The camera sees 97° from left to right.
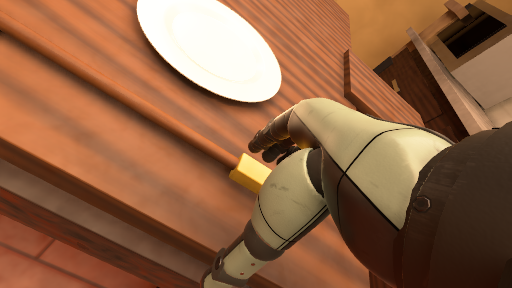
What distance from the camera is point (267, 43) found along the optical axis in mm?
518

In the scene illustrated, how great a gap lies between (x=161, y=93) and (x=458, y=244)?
0.978 feet

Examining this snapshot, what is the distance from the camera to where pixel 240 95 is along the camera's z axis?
1.126 feet

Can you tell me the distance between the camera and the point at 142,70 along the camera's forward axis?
28.3 cm

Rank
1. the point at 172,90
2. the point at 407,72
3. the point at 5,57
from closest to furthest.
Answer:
the point at 5,57
the point at 172,90
the point at 407,72

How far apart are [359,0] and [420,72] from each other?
1.35m

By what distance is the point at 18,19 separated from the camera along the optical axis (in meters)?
0.23

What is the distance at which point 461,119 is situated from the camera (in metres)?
1.41

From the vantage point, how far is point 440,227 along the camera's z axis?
4.0 centimetres

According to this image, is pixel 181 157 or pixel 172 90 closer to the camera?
pixel 181 157

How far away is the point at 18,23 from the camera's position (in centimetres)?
21.0

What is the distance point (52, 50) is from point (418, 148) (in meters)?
0.30

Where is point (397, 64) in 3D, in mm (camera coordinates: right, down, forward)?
(1577, -886, 2521)

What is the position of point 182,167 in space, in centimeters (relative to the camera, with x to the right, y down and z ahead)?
(-8.0, 2.6, 24.7)

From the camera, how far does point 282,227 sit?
9.4cm

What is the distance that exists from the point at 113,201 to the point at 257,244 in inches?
6.39

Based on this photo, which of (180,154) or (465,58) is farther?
(465,58)

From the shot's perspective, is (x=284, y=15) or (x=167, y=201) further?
(x=284, y=15)

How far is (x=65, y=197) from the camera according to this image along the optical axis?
0.22 meters

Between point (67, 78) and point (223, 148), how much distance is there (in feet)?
0.58

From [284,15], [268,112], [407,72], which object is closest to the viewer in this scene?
[268,112]

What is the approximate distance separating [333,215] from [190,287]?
0.864 feet

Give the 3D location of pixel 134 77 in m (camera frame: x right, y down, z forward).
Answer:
(-0.146, -0.080, 0.271)
